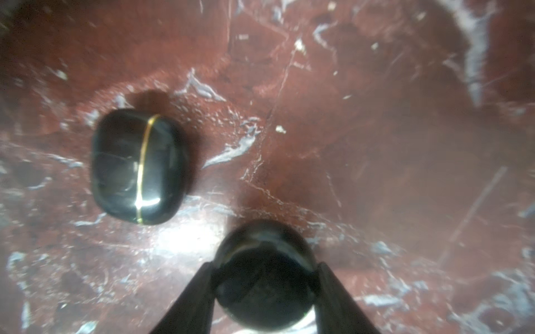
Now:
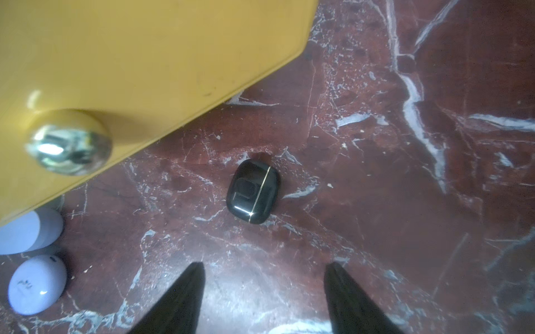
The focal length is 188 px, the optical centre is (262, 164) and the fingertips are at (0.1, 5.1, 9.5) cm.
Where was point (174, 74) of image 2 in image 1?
out of view
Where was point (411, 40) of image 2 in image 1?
out of view
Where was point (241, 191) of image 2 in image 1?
[109, 176]
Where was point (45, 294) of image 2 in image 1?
out of view
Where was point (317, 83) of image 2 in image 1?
out of view
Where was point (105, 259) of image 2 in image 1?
out of view
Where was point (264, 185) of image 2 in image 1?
[148, 157]
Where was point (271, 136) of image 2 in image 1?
[159, 52]
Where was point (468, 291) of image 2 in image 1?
[489, 248]
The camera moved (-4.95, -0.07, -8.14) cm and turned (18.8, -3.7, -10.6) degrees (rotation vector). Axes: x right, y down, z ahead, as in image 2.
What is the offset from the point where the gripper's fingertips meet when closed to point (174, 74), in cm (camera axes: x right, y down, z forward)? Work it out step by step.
In image 1: out of view, so can't triangulate
Depth by eye ≈ 7.8 cm
Right of the camera ≈ -3.7 cm
Down from the camera ≈ -3.5 cm
Offset = (right, down, depth) - fingertips = (-3.7, -3.5, 7.8) - (0.1, 5.1, 9.5) = (-3.8, -8.6, -1.7) cm
Between the fingers? no
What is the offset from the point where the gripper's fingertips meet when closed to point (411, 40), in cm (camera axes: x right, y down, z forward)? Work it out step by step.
In image 1: out of view, so can't triangulate
Depth by eye ≈ 19.8 cm
Right of the camera ≈ 15.7 cm
Down from the camera ≈ -12.2 cm
Offset = (right, down, depth) - fingertips = (15.7, -12.2, 19.8) - (0.1, 5.1, 9.5) = (15.6, -17.3, 10.3) cm
Between the fingers? no
